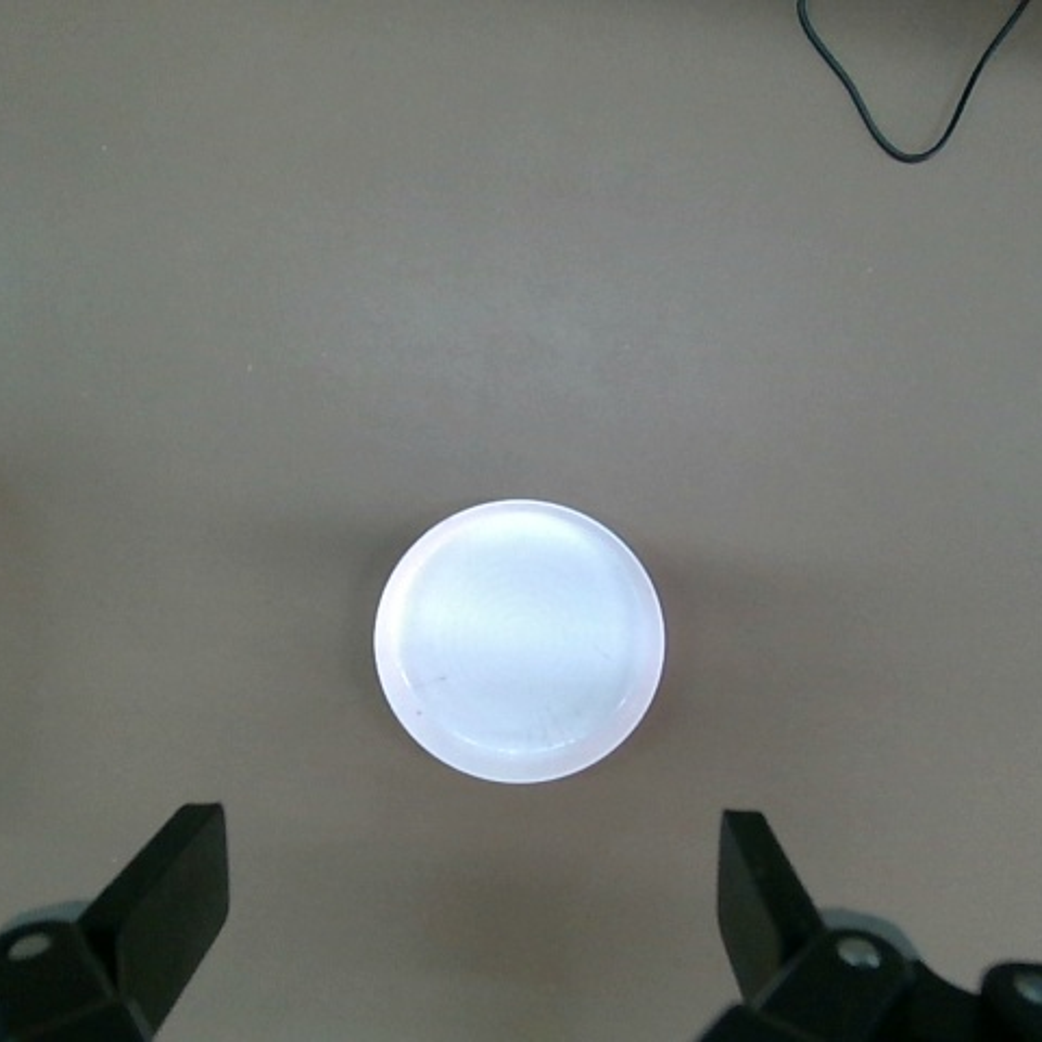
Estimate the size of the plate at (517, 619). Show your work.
Actual size ≈ 18.5 cm
Edges: (374, 641), (663, 641)
Size in pixels = 663 - 374 = 289 px
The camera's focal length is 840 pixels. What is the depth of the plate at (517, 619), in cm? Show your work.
Distance from the camera = focal length * actual size / size in pixels = 840 * 18.5 / 289 = 53.8 cm
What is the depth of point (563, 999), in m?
0.583
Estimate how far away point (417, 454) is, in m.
0.545
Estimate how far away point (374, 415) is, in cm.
54.3
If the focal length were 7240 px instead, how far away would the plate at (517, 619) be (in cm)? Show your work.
Distance from the camera = focal length * actual size / size in pixels = 7240 * 18.5 / 289 = 463.5 cm
